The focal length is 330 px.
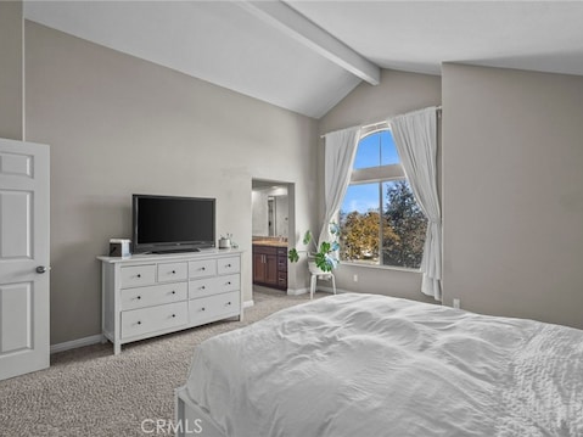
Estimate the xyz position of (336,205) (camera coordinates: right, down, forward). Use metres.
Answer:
(0.78, -0.23, 5.64)

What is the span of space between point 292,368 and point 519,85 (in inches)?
137

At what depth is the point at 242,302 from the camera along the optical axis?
14.9 feet

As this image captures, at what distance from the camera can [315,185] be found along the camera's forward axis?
19.6ft

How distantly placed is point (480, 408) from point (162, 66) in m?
4.48

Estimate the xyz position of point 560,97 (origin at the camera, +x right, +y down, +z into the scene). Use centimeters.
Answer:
(248, -111, 295)

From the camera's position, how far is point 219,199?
4674 millimetres

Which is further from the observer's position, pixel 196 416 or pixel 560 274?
pixel 560 274

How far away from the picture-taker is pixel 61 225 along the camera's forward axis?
339 cm

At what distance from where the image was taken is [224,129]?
4.72 metres

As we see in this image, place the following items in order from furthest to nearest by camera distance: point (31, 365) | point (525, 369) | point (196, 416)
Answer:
point (31, 365) → point (196, 416) → point (525, 369)

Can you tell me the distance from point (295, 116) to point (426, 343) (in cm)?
474

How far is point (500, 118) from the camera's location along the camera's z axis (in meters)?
3.28

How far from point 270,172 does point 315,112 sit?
4.75 ft

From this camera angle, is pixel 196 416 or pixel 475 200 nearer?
pixel 196 416

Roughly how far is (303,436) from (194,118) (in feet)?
13.4

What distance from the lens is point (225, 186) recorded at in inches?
186

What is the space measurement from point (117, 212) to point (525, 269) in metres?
4.27

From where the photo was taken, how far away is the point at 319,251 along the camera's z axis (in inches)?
221

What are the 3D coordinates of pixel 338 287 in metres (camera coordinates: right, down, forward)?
(0.83, 1.19, 5.70)

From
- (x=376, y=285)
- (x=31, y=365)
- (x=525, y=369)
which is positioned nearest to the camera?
(x=525, y=369)

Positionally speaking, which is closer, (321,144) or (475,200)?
(475,200)

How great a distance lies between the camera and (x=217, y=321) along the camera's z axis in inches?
165
